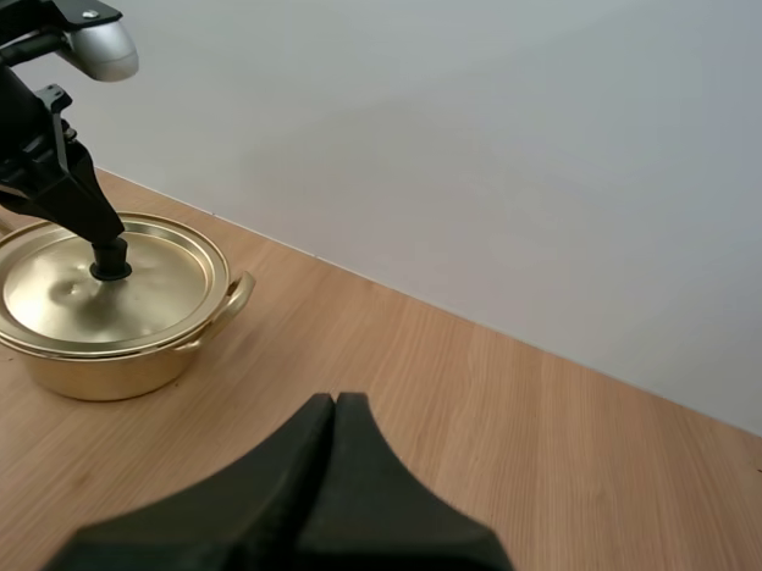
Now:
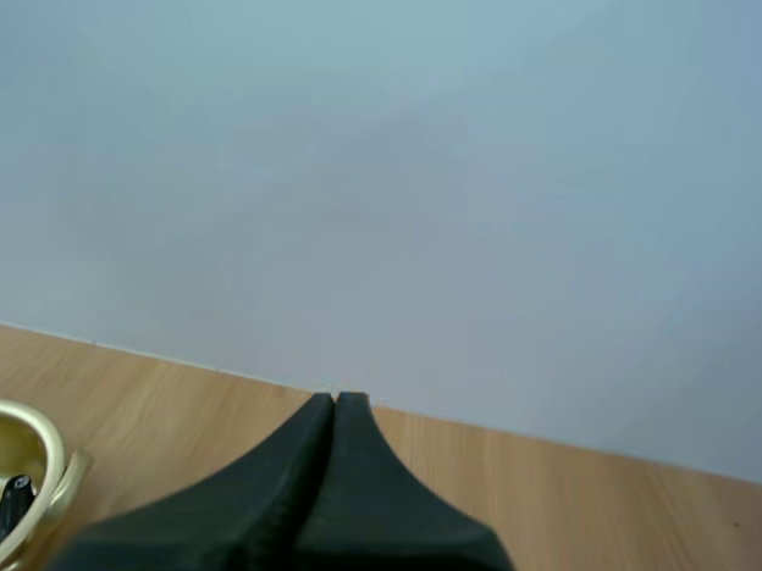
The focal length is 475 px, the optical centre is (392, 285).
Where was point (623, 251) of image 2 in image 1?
[714, 199]
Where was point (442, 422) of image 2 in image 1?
[506, 339]
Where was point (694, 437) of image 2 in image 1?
[736, 393]
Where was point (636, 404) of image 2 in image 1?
[689, 351]
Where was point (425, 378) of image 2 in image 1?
[501, 294]
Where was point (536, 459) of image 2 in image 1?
[586, 385]
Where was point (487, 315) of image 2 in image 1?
[573, 242]
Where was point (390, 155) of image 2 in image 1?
[524, 76]
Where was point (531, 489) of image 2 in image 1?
[580, 405]
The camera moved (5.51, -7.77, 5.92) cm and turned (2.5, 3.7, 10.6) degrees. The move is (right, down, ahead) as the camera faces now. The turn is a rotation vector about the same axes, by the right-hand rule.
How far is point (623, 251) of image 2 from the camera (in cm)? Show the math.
Same point in image 1: (714, 199)
Lens distortion: small
Without the rotation = (714, 199) rotated by (-2.5, -3.7, -10.6) degrees = (650, 171)
Disparity in y = 171 - 251 = -80 px
Pixels from centre = 171 - 285 = -114 px
Depth = (focal length * move down - pixels from centre * move ahead) / disparity = (475 * (-7.77) - (-114) * 5.92) / (-80) = (-3690.75 - (-674.88)) / (-80) = -3015.87 / (-80) = 37.7 cm
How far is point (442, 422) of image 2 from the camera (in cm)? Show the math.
Same point in image 1: (506, 339)
Lens distortion: small
Without the rotation = (506, 339) rotated by (-2.5, -3.7, -10.6) degrees = (484, 340)
Disparity in y = 340 - 422 = -82 px
Pixels from centre = 340 - 285 = 55 px
Depth = (focal length * move down - pixels from centre * move ahead) / disparity = (475 * (-7.77) - 55 * 5.92) / (-82) = (-3690.75 - 325.6) / (-82) = -4016.35 / (-82) = 49.0 cm
